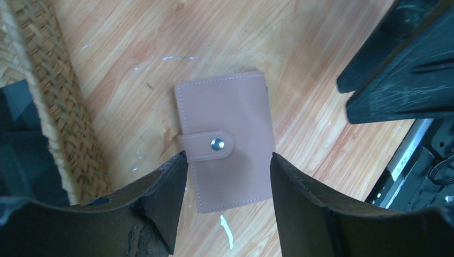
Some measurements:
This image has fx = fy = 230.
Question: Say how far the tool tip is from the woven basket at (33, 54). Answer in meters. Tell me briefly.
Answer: Distance from the fingertips to the woven basket: 0.127 metres.

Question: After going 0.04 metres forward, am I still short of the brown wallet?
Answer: no

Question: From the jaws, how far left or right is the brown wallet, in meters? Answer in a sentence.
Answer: The horizontal offset in the image from the tool tip to the brown wallet is 0.003 metres to the left.

